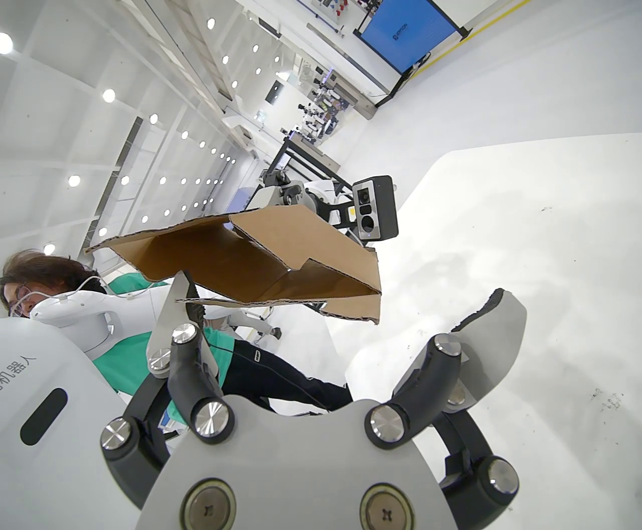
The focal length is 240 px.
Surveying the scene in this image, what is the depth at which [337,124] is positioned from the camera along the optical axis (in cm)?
512.6

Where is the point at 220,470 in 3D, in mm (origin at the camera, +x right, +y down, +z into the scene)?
(-18, 45, 54)

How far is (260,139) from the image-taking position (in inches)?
223.28

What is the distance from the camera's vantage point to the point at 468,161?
52.9 cm

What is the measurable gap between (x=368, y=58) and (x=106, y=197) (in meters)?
5.015

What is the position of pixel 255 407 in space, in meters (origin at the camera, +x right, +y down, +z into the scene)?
(-0.013, 0.038, 0.066)

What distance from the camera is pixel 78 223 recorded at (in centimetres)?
403.1

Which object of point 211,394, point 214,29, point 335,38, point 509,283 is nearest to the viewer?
point 211,394

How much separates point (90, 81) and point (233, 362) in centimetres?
453.4

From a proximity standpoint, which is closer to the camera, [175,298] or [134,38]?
[175,298]

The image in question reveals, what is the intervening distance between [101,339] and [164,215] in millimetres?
6097

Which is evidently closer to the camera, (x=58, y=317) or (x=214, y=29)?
(x=58, y=317)

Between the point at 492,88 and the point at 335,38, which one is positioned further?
the point at 335,38

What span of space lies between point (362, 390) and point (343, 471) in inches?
19.07

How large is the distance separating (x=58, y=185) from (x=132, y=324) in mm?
4557

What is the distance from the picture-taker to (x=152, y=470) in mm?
63

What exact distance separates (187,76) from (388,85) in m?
3.547

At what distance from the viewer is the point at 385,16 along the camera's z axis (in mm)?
2690

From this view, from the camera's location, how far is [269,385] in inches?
35.82

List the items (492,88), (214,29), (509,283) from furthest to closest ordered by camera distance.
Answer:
(214,29)
(492,88)
(509,283)

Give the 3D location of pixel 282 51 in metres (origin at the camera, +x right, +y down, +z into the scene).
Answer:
(-0.438, -4.589, 4.896)

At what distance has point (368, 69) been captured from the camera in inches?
133.99

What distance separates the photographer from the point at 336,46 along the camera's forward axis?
335.6 cm
